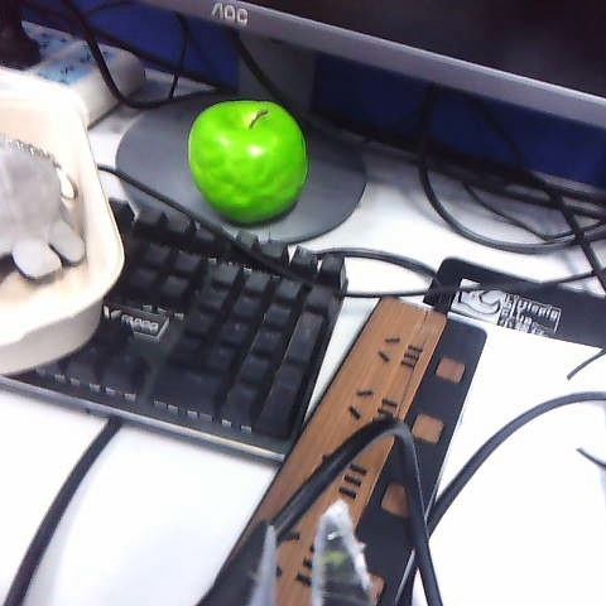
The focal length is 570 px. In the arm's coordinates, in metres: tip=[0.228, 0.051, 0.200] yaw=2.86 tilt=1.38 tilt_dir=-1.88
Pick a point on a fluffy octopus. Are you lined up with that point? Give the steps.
Fluffy octopus: at (4, 207)
Spot straight below the gripper: below the picture
Error right in the picture: about -0.156 m
Error up in the picture: about 0.194 m
Picture right, in the arm's axes = (cos(yaw), sin(yaw)) = (cos(2.86), sin(2.86)) = (-0.961, 0.278)
Picture up, in the arm's axes = (-sin(yaw), cos(yaw)) = (-0.278, -0.961)
Move = error right * picture right + error up * picture up = -0.156 * (-0.961, 0.278) + 0.194 * (-0.278, -0.961) = (0.096, -0.230) m
New position = tip + move = (0.228, 0.051) + (0.096, -0.230) = (0.324, -0.179) m
Length of the move = sqrt(0.096^2 + (-0.230)^2) = 0.249 m
Lined up (within 0.02 m)? 0.249 >= 0.02, so no
